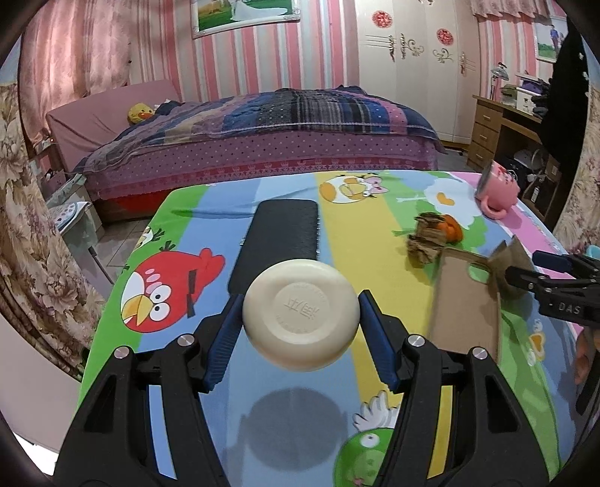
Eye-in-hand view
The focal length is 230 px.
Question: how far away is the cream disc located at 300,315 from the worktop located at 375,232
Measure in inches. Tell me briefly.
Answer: Roughly 7.7 in.

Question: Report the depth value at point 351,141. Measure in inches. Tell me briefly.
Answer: That's 37.2 in.

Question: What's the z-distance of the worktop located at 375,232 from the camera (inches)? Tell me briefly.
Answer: I'd estimate 10.5 in.

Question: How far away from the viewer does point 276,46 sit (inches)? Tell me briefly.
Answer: It's about 80.8 in away.

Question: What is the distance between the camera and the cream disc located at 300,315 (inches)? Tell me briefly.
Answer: I'd estimate 4.0 in.

